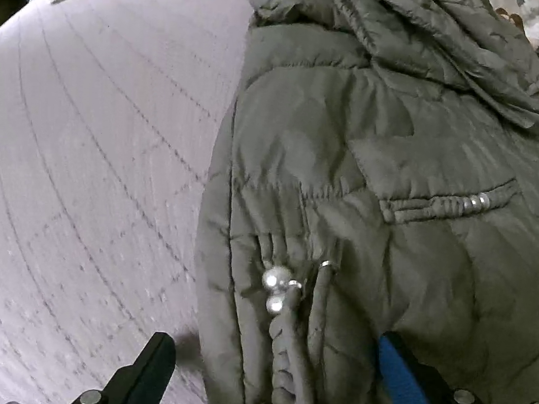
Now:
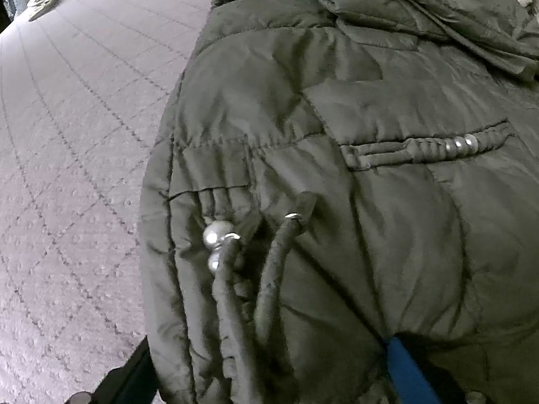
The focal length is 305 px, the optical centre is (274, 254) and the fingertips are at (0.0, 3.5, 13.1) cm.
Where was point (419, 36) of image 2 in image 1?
[444, 85]
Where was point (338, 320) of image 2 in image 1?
[367, 359]
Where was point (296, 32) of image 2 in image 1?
[341, 74]
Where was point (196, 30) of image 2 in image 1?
[236, 50]
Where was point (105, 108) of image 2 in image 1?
[142, 119]
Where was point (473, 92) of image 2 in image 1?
[486, 148]
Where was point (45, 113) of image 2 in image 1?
[74, 114]
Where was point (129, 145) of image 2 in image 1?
[172, 165]
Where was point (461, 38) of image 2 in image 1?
[481, 91]
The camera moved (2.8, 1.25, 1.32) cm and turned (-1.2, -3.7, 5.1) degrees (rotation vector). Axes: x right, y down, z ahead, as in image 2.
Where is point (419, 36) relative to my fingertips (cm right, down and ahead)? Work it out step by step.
In image 1: (444, 85)
Lens distortion: large, but it has little effect on this depth
Corrected for the turn = (444, 85) rotated by (1.2, 3.7, -5.1) degrees = (456, 54)
Disparity in x = 456 - 419 = 37 px
Pixels from centre = 456 - 274 = 182 px
Depth = (focal length * move right - pixels from centre * move ahead) / disparity = (305 * 2.8 - 182 * 1.32) / 37 = (854 - 240.24) / 37 = 613.76 / 37 = 16.6 cm
Right of the camera ≈ 11.0 cm
Down from the camera ≈ -16.5 cm
From the fingertips = (right, down, depth) - fingertips = (11.0, -16.5, 16.6) - (0.0, 3.5, 13.1) = (11.0, -20.0, 3.5) cm
Between the fingers? no
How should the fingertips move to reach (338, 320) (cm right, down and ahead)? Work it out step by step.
In image 1: (367, 359)
Lens distortion: too large to triangulate
Depth ≈ 9.2 cm
Right of the camera = (x - centre x) * depth / focal length = (338 - 274) * 9.2 / 305 = 1.9 cm
Down from the camera = (y - centre y) * depth / focal length = (320 - 254) * 9.2 / 305 = 2.0 cm
From the fingertips = (right, down, depth) - fingertips = (1.9, 2.0, 9.2) - (0.0, 3.5, 13.1) = (1.9, -1.5, -3.9) cm
Between the fingers? no
